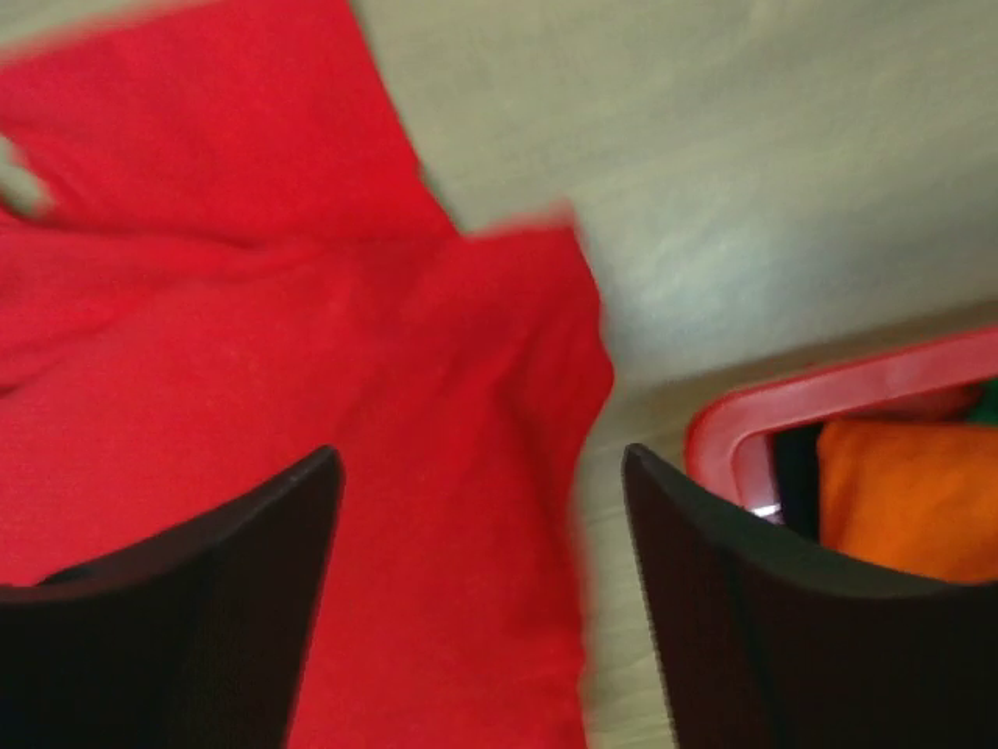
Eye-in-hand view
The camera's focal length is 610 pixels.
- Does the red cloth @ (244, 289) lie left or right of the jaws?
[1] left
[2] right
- 1
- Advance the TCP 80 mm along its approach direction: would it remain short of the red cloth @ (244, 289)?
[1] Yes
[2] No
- 1
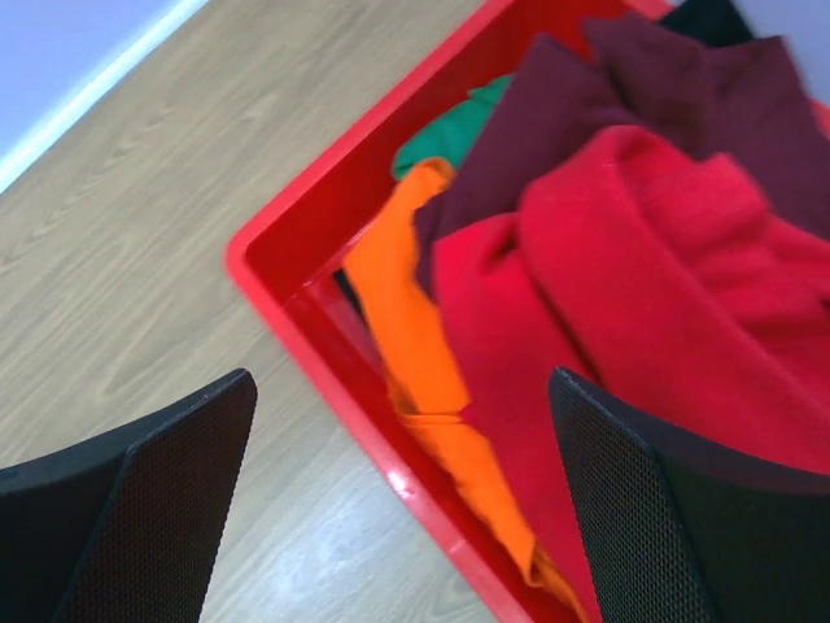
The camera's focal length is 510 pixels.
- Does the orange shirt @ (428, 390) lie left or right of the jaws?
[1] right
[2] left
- 1
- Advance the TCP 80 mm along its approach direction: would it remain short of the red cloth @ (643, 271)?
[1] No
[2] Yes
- 1
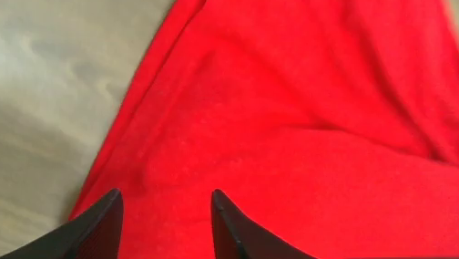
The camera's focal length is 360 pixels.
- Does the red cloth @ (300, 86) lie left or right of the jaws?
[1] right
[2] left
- 1
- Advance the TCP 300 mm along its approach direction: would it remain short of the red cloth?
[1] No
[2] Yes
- 1
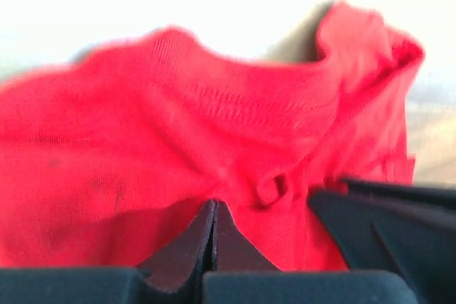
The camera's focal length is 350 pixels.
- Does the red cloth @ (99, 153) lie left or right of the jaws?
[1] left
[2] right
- 1
